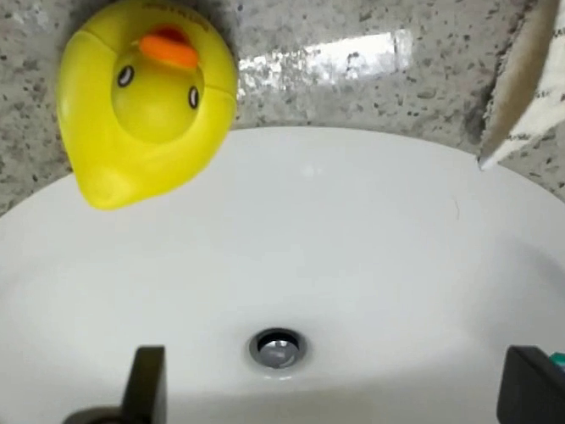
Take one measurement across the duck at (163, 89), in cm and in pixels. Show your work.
Actual size ≈ 7.4 cm
Edges: (59, 124), (236, 65)
Size in the image = sqrt((236 - 59)^2 + (124 - 65)^2) = 187 px
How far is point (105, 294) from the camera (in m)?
0.377
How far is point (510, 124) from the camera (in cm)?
26.1
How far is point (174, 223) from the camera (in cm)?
33.2
